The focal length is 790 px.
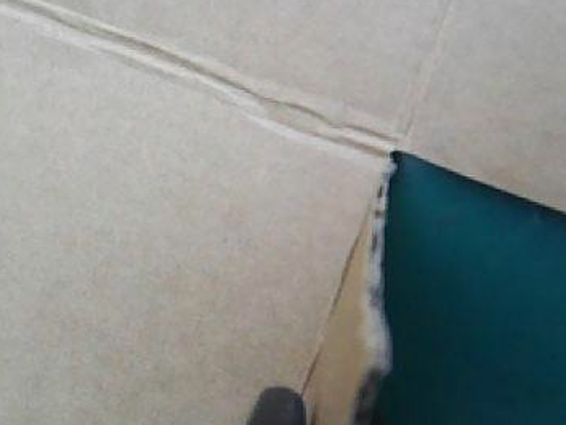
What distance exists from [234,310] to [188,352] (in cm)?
1.4

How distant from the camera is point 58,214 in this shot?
163mm

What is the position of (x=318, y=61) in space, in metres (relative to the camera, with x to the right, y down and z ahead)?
(0.006, -0.027, 0.145)

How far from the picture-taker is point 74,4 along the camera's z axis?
6.18 inches

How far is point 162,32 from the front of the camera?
0.501 feet

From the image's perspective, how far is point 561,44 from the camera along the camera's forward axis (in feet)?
0.434

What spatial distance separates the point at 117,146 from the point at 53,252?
2.7 cm

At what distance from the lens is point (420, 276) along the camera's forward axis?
143 millimetres

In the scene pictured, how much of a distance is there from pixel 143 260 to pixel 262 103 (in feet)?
0.131

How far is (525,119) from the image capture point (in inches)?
5.35

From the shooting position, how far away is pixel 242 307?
155mm

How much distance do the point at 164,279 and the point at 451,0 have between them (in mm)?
76

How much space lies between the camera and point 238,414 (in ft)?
0.518

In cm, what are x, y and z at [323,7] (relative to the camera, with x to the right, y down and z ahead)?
(0.7, -3.7, 14.3)

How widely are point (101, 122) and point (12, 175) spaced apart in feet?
0.077

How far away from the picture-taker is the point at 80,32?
15.7 centimetres

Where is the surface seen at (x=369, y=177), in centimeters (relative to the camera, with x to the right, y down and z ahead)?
(1.6, -0.6, 14.4)

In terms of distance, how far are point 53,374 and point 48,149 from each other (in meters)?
0.047
